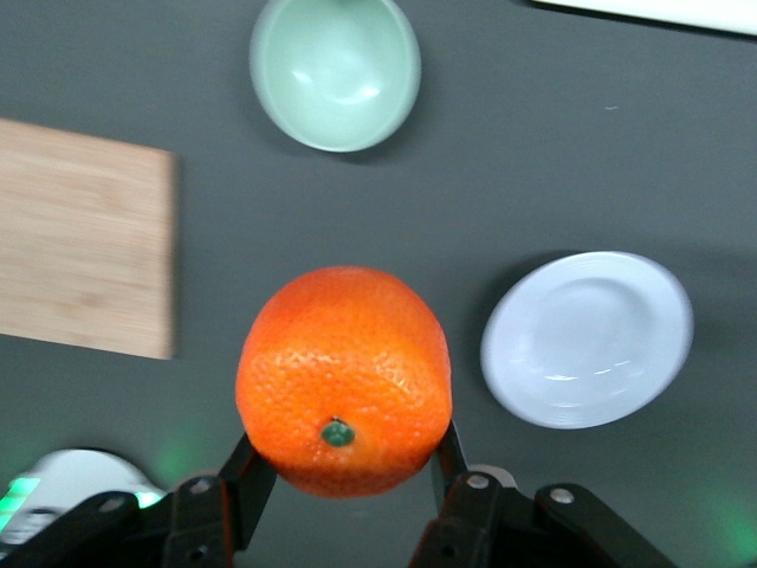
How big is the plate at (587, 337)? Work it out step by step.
True size: about 22.9 cm
Edges: (483, 340), (691, 340)
Size in the image = 691 - 483 = 208 px
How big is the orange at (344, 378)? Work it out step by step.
True size: about 7.1 cm
Edges: (344, 266), (344, 496)
Size in the image = 496 - 266 = 230 px
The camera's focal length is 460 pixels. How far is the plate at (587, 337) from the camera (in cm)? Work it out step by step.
Depth = focal length * true size / size in the image = 460 * 22.9 / 208 = 50.6 cm
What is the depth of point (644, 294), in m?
0.48
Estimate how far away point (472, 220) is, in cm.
48.5
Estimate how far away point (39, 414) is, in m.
0.58
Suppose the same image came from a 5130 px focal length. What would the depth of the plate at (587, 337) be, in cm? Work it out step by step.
Depth = focal length * true size / size in the image = 5130 * 22.9 / 208 = 564.8 cm
